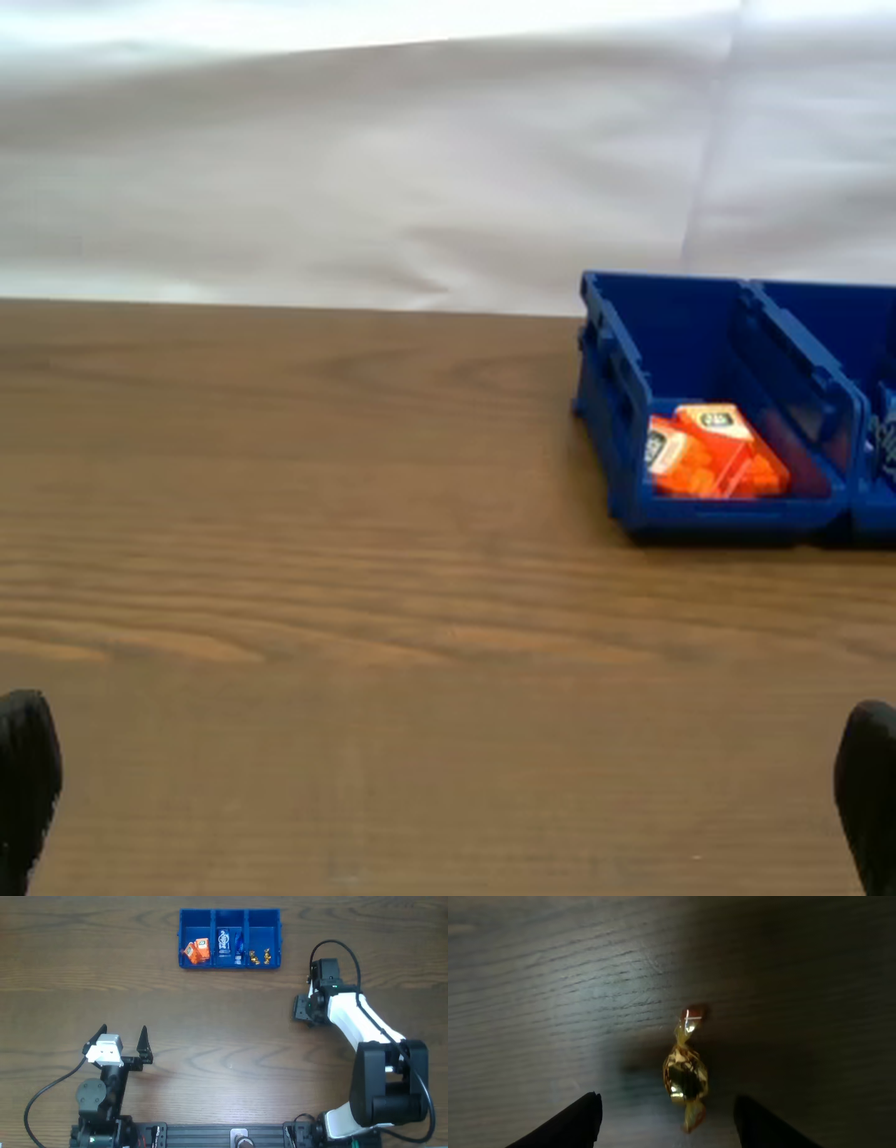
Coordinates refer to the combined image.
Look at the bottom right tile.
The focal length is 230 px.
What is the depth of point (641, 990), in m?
0.104
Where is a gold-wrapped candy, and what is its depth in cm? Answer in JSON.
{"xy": [686, 1070], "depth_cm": 10.1}
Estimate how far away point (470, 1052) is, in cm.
11.3
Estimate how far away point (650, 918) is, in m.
0.098
